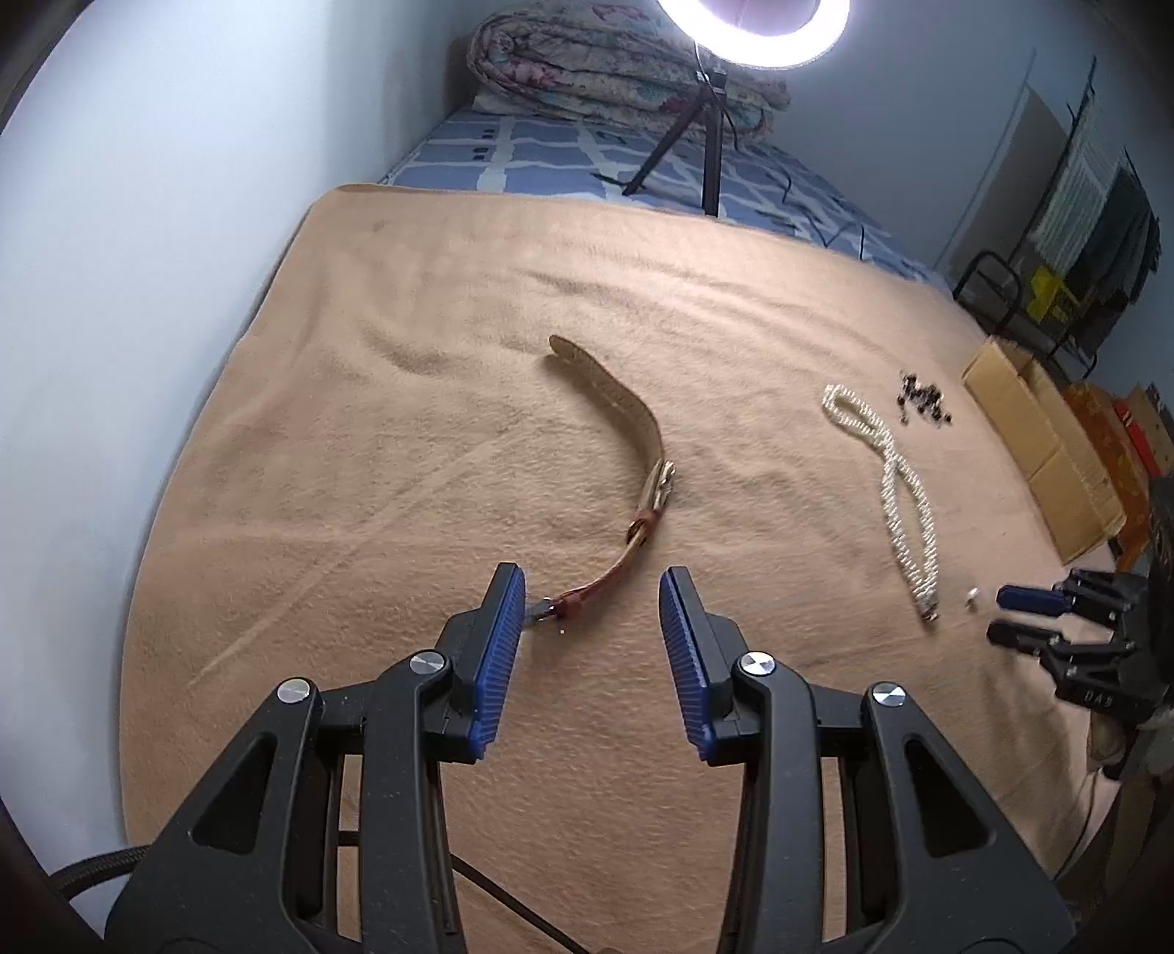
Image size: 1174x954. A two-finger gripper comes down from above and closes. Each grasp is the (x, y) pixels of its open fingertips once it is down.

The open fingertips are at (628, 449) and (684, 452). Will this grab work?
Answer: Yes

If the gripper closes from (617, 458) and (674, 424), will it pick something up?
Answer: Yes

